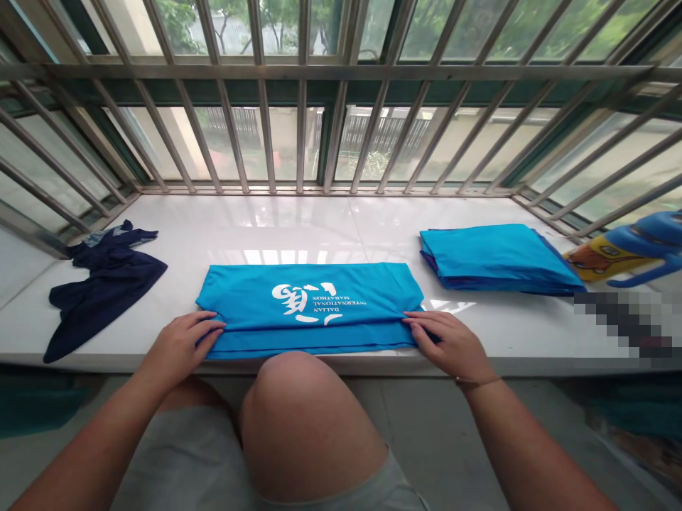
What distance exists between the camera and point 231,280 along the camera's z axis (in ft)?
1.573

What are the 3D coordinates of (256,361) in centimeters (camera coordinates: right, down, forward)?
(-15.3, 25.0, 38.2)

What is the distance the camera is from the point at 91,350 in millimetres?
336

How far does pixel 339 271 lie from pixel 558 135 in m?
0.878

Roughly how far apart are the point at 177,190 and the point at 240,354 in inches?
30.33

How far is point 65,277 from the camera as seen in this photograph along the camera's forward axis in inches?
16.44

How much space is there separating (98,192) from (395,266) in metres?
0.947

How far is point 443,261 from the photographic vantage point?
55.4 centimetres

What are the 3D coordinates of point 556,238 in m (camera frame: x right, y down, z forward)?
(0.644, -0.074, 0.827)

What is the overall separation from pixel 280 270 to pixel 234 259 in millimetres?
855

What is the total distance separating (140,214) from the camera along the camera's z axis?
2.363ft

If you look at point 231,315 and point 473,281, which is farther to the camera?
point 473,281

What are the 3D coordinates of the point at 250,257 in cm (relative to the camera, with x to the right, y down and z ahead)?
(-52.9, 1.6, 121.1)

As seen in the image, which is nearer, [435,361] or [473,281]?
[435,361]

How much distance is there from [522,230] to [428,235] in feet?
0.692

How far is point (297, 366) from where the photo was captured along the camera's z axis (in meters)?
0.326

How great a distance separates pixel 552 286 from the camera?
56.4 centimetres

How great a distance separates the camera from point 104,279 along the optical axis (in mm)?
404

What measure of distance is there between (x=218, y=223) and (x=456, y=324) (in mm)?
922

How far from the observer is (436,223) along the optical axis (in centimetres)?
97.0
